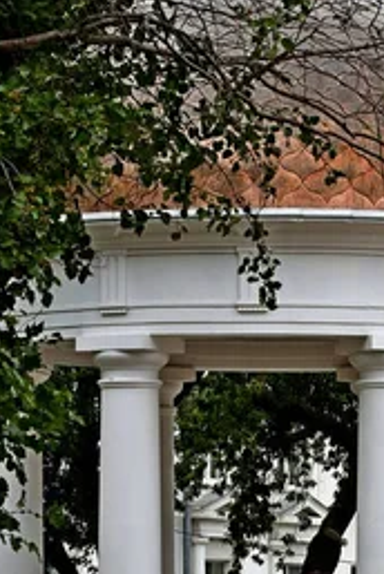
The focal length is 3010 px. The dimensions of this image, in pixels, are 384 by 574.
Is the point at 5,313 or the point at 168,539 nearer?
the point at 5,313

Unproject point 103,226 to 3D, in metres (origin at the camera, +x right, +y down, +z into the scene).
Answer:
(-0.63, -0.43, 21.69)

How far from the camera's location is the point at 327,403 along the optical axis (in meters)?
33.6

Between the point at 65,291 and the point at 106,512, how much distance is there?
5.47ft

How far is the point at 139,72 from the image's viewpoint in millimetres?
16042

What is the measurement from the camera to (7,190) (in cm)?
1403

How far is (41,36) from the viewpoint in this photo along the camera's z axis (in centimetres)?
1466

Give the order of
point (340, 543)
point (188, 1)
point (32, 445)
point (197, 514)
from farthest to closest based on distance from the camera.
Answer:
point (197, 514) > point (340, 543) > point (188, 1) > point (32, 445)

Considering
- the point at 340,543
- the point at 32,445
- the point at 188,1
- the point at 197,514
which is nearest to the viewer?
the point at 32,445

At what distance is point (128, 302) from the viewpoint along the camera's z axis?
22.0 meters

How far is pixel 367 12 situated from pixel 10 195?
8.56 meters

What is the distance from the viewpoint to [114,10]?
627 inches

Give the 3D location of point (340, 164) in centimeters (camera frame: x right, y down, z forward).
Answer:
(110, -91, 2221)

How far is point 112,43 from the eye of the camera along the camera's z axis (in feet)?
51.6

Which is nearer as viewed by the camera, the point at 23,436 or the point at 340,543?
the point at 23,436

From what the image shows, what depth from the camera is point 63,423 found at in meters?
13.5

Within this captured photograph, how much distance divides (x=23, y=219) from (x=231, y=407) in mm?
20058

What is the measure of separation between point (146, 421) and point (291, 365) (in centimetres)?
324

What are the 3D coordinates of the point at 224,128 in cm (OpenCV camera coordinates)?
(18, -87, 1658)

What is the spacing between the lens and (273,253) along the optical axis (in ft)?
70.9

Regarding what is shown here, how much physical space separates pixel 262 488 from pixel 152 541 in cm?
1511

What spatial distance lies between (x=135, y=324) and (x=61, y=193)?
8001 millimetres

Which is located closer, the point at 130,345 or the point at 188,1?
the point at 188,1
